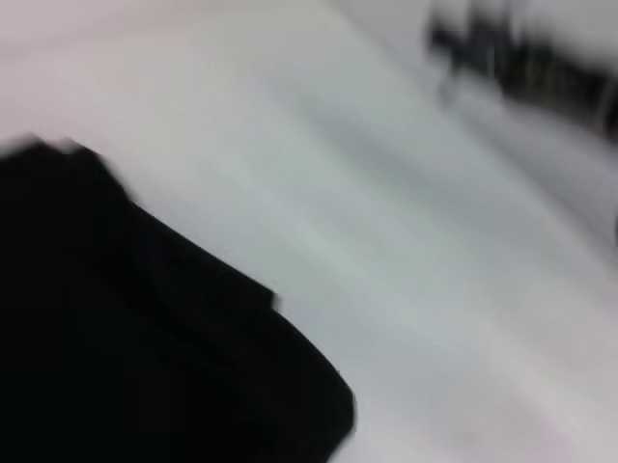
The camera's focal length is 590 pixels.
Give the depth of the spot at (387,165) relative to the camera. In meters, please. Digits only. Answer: 0.565
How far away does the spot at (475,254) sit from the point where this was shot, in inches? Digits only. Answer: 21.7
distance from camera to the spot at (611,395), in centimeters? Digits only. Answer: 53.7
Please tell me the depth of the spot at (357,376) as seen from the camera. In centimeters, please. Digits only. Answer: 37.0
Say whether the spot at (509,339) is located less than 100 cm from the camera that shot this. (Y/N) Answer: Y
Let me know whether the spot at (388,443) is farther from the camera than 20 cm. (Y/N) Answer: Y
